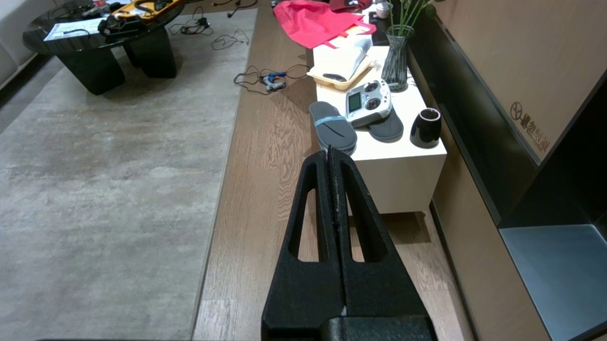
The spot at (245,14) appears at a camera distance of 281 cm.
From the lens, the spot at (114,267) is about 124 cm away.
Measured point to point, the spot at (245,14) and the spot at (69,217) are 218 cm apart.
